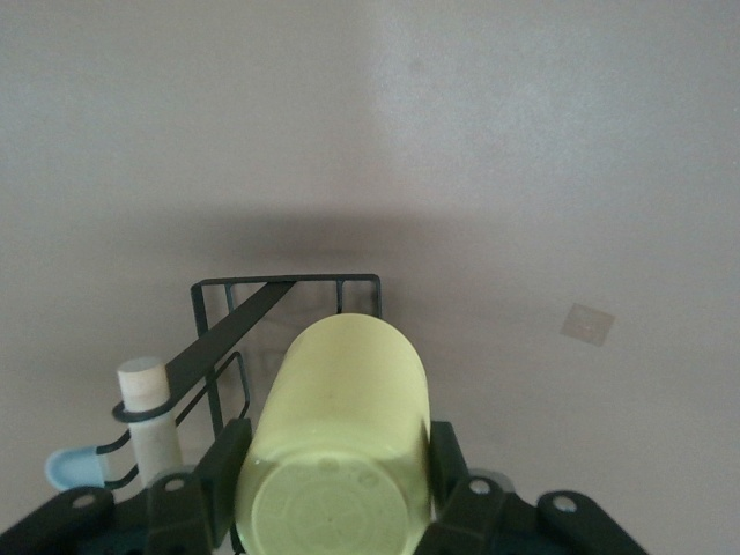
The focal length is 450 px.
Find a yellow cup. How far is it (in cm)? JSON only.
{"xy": [335, 480], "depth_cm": 12.0}
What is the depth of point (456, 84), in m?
0.271
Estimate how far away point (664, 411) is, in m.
0.309
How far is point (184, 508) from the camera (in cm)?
10.5
